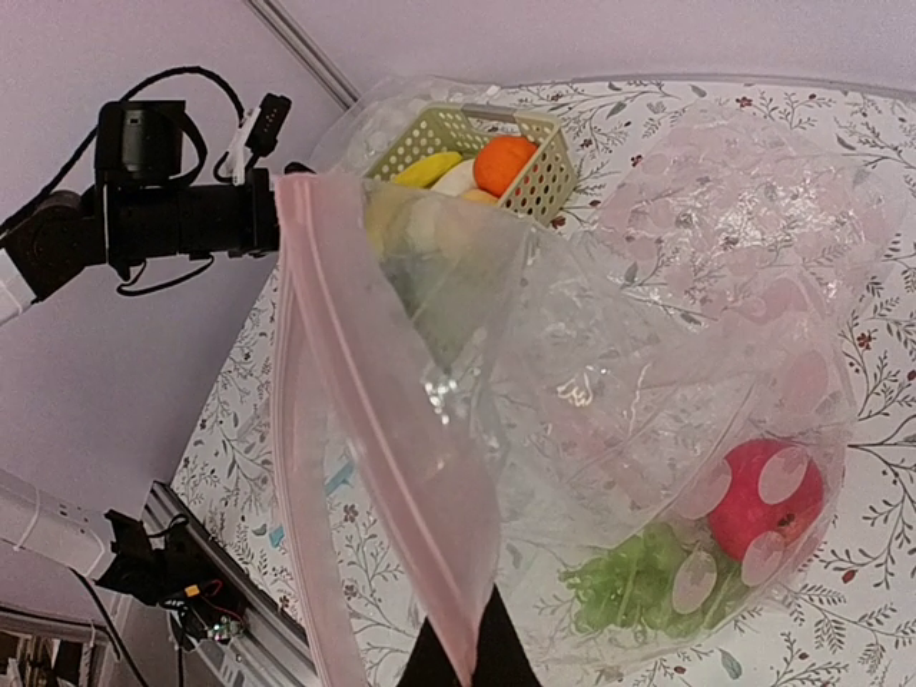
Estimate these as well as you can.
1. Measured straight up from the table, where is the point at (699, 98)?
0.0cm
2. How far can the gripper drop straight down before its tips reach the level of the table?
26.6cm
